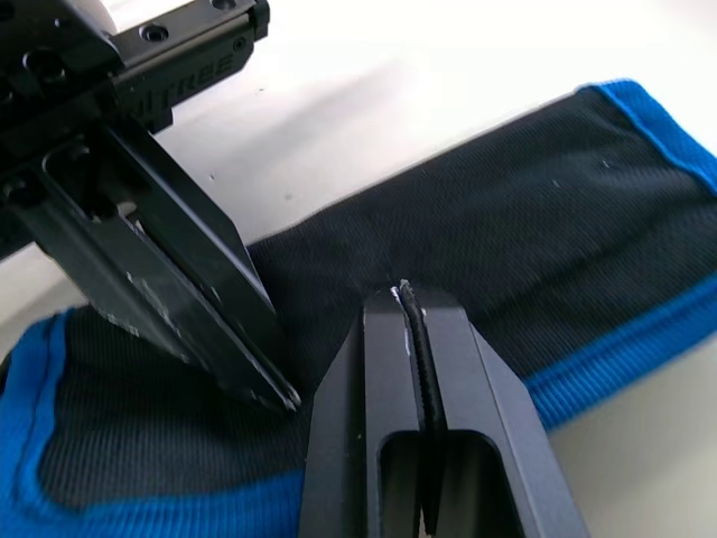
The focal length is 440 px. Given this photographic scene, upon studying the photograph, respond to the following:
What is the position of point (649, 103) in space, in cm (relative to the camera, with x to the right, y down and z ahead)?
(8.5, -4.7, 12.6)

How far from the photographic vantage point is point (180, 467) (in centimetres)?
8.7

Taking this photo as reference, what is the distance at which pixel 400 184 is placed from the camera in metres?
0.128

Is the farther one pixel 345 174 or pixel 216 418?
pixel 345 174

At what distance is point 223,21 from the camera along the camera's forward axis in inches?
4.46

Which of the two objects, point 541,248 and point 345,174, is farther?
point 345,174

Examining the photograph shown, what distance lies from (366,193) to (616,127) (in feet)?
0.243

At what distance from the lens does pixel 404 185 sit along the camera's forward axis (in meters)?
0.127

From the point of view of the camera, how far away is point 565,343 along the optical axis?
0.093 m

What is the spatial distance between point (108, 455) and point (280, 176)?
0.300 ft

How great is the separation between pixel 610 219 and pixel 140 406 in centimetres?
11.9

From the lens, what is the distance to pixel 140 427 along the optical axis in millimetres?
94

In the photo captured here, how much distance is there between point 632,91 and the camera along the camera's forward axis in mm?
129

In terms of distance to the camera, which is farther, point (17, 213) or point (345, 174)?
point (345, 174)

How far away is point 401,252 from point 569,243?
0.040m

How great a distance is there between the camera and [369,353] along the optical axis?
0.222 feet

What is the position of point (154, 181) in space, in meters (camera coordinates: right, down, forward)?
(-0.047, -0.019, 0.098)

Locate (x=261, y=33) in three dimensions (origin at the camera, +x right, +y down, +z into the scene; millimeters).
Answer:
(-28, -67, 125)

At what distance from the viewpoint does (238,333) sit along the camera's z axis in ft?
0.303

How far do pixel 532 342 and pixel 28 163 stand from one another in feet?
0.376

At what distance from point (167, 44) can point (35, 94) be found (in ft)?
0.110
